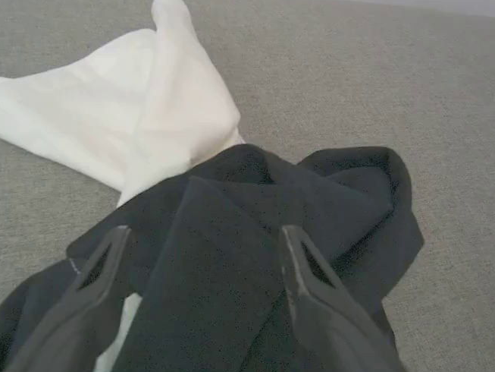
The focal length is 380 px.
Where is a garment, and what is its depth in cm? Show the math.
Position in the image: (89, 121)
Edge pixels: (31, 151), (210, 62)
Size in pixels = sqrt((210 - 31)**2 + (151 - 62)**2) = 200 px
True size ~ 11.5 cm
Distance = focal length * true size / size in pixels = 380 * 11.5 / 200 = 21.9 cm
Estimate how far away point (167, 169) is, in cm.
18.1
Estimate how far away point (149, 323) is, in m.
0.127
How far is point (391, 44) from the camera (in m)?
0.383
